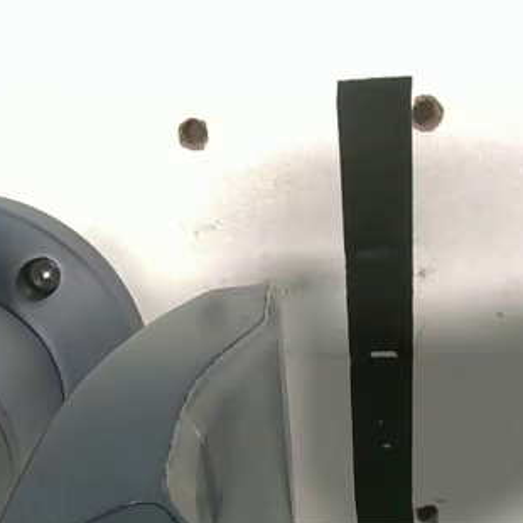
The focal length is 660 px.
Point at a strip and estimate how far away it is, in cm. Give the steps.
Pixel: (377, 285)
Endpoints: (346, 301), (412, 301)
Span in the image = 412 - 346 = 66 px
Actual span: about 2.0 cm
Distance from the camera = focal length * actual span / span in the image = 660 * 2.0 / 66 = 20.0 cm
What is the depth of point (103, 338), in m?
0.201
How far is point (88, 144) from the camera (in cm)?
18.9
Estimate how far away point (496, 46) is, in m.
0.170
